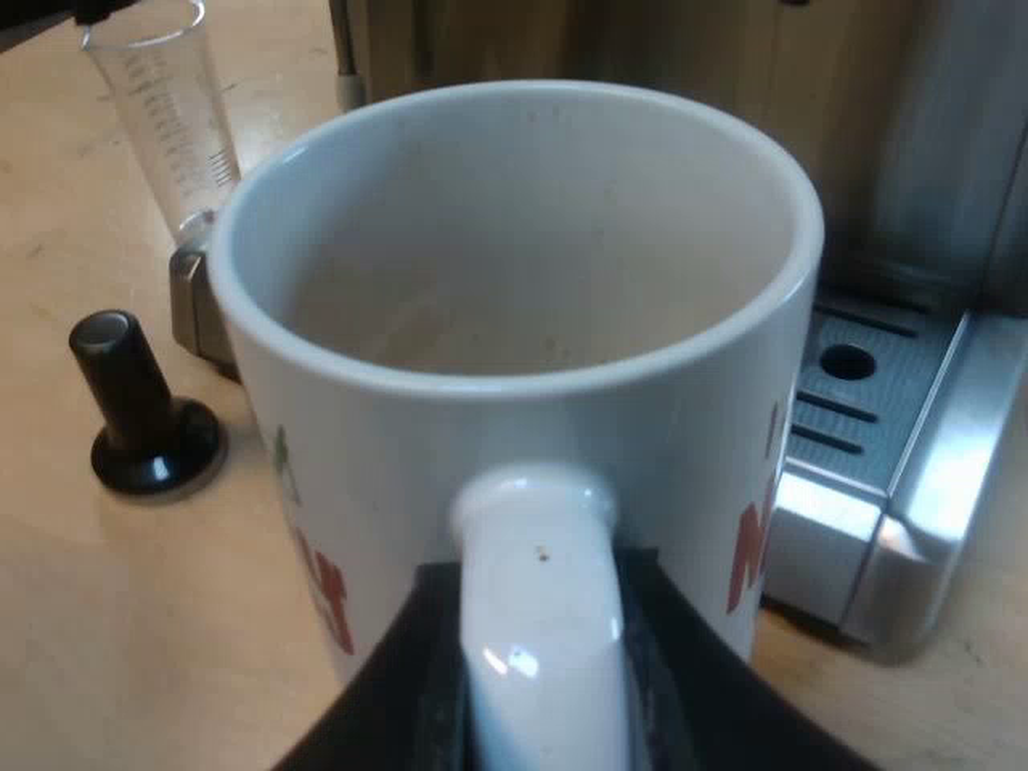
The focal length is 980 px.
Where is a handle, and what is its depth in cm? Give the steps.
Pixel: (540, 601)
Edges: (461, 625), (622, 613)
Size in the image = √((622 - 461)² + (625 - 613)²) = 161 px
Physical size ≈ 1.5 cm
Distance = focal length · physical size / size in the image = 980 · 1.5 / 161 = 9.1 cm
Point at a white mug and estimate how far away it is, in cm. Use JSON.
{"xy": [516, 304], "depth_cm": 18.3}
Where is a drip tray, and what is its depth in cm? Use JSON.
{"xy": [905, 389], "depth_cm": 33.5}
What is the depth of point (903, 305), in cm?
36.5
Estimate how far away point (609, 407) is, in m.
0.108
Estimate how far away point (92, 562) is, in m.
0.370
